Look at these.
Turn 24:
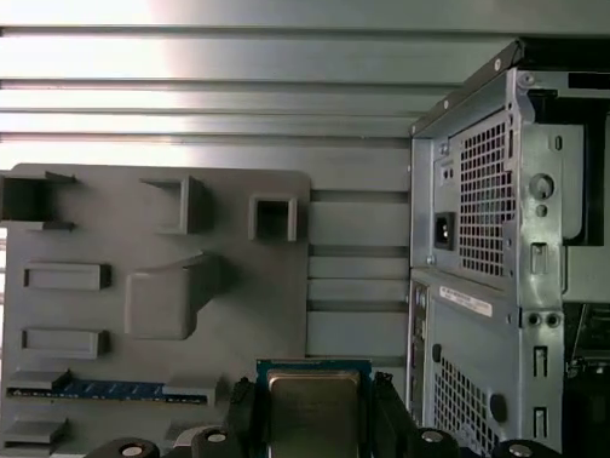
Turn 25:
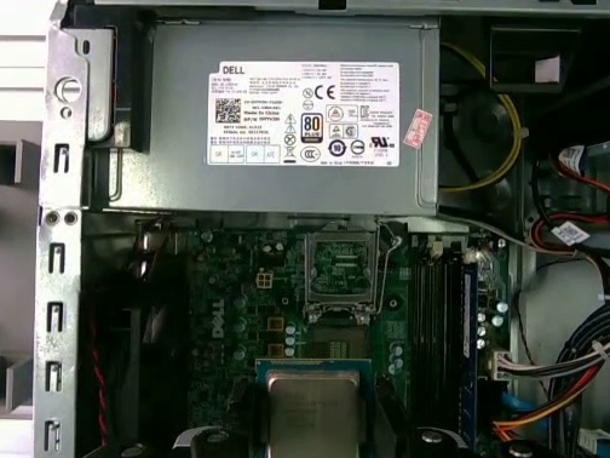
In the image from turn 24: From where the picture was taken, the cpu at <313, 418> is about 0.152 m away.
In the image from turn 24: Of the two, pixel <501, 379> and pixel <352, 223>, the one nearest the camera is pixel <501, 379>.
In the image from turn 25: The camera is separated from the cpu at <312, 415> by 0.154 m.
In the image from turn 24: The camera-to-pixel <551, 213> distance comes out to 0.180 m.
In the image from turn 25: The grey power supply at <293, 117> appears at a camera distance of 0.192 m.
